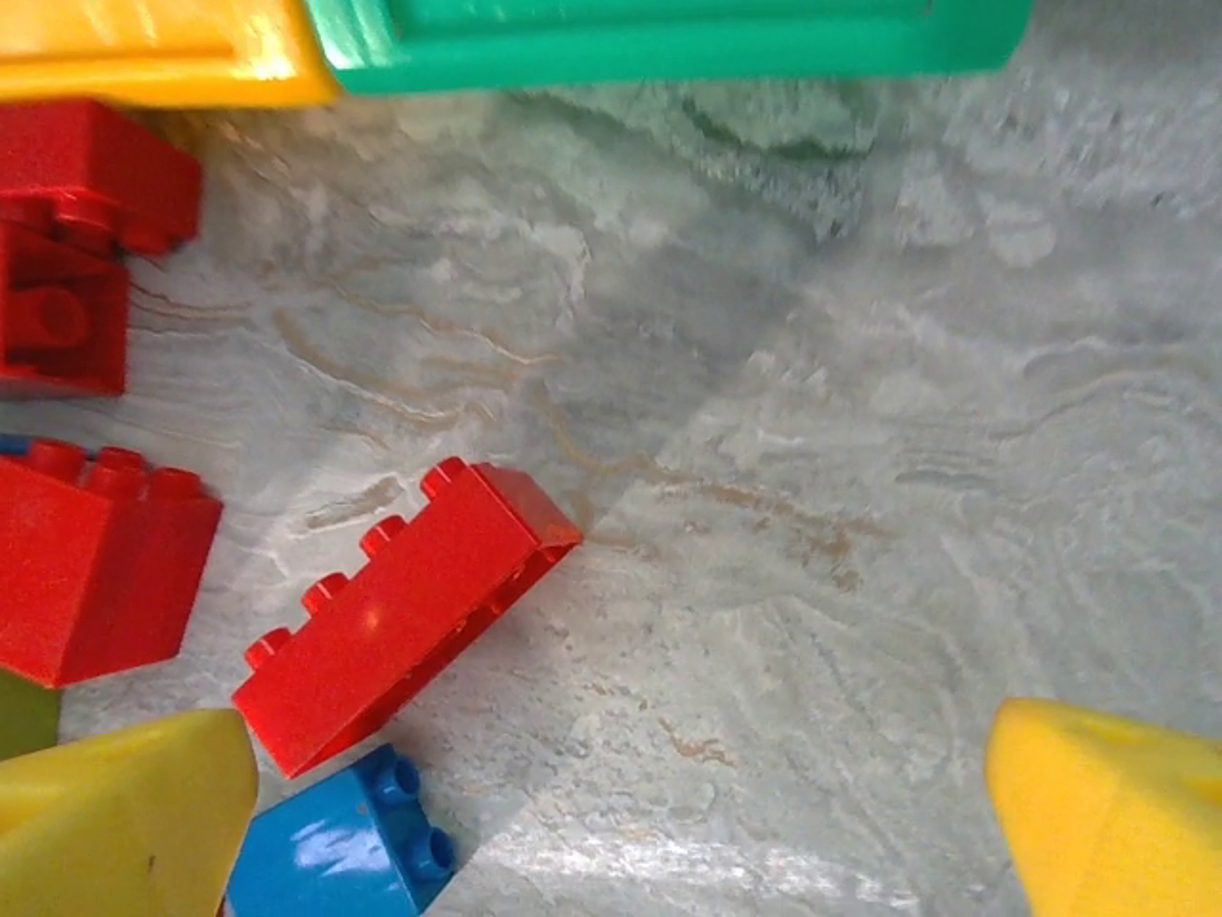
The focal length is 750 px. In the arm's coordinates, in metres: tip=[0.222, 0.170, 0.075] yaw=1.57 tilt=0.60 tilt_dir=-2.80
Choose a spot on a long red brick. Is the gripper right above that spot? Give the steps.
Long red brick: pixel (405, 612)
Going straight down, the gripper lands at: (685, 668)
Error right in the picture: about -0.044 m
Error up in the picture: about 0.014 m
Picture right, in the arm's axes = (cos(yaw), sin(yaw)) = (cos(1.57), sin(1.57)) = (0.001, 1.000)
Picture up, in the arm's axes = (-sin(yaw), cos(yaw)) = (-1.000, 0.001)
Move = error right * picture right + error up * picture up = -0.044 * (0.001, 1.000) + 0.014 * (-1.000, 0.001) = (-0.014, -0.044) m
Target = tip + move = (0.222, 0.170) + (-0.014, -0.044) = (0.208, 0.126) m
Length of the move = sqrt((-0.014)^2 + (-0.044)^2) = 0.046 m
Lined up (within 0.02 m)? 0.046 >= 0.02, so no
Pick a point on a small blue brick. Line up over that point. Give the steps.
Small blue brick: pixel (346, 841)
Going straight down, the gripper lands at: (685, 668)
Error right in the picture: about -0.065 m
Error up in the picture: about -0.032 m
Picture right, in the arm's axes = (cos(yaw), sin(yaw)) = (cos(1.57), sin(1.57)) = (0.001, 1.000)
Picture up, in the arm's axes = (-sin(yaw), cos(yaw)) = (-1.000, 0.001)
Move = error right * picture right + error up * picture up = -0.065 * (0.001, 1.000) + (-0.032) * (-1.000, 0.001) = (0.032, -0.065) m
Target = tip + move = (0.222, 0.170) + (0.032, -0.065) = (0.254, 0.105) m
Length of the move = sqrt(0.032^2 + (-0.065)^2) = 0.072 m
Lined up to begin with (within 0.02 m)? 0.072 >= 0.02, so no
